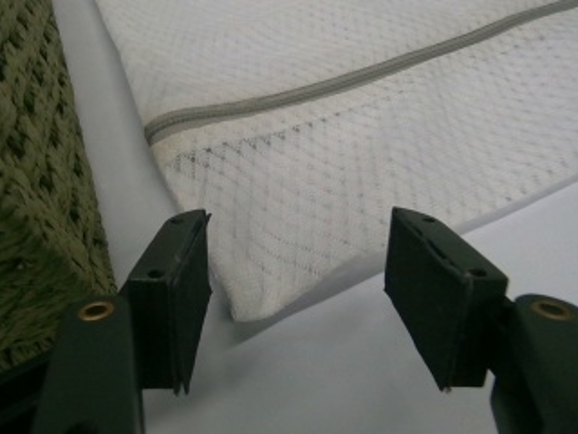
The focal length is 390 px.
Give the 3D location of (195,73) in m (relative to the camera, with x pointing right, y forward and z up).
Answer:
(-0.046, 0.191, 0.071)

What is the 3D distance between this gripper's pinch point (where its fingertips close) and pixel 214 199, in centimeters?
4.5

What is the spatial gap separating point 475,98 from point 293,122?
8.0cm

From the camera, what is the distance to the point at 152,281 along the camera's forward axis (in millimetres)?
67

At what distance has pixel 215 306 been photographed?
12.2 centimetres

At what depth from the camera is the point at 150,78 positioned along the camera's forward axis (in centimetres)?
18.8

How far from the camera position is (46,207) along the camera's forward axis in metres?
0.093

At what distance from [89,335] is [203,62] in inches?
6.60

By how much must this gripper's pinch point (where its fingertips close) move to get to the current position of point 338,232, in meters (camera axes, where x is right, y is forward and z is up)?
(0.016, 0.023, 0.002)

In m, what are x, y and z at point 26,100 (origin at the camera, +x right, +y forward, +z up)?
(-0.080, 0.112, 0.035)

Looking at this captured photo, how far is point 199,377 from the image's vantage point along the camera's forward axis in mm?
110

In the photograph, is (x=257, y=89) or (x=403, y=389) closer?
(x=403, y=389)

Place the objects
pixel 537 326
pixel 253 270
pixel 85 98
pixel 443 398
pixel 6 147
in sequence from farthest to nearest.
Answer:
pixel 85 98 → pixel 253 270 → pixel 443 398 → pixel 6 147 → pixel 537 326

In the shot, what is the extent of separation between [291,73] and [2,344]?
15.7 cm

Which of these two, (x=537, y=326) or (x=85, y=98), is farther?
(x=85, y=98)

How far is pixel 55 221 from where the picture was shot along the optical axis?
3.65 inches

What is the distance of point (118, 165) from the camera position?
155mm

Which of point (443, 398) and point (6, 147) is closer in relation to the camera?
point (6, 147)

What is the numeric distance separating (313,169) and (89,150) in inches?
3.73

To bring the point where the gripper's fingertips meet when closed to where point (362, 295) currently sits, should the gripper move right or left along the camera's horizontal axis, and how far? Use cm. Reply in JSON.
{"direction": "right", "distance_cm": 2.2}

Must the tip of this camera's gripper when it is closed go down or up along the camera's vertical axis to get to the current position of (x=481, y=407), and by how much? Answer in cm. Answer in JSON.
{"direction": "down", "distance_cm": 4.3}

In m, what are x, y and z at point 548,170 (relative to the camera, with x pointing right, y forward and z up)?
(0.096, 0.153, 0.017)

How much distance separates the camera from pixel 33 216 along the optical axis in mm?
79

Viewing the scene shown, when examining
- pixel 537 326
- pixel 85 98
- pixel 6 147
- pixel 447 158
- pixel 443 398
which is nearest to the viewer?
pixel 537 326

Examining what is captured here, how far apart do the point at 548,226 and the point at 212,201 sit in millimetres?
117

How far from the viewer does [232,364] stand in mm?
112
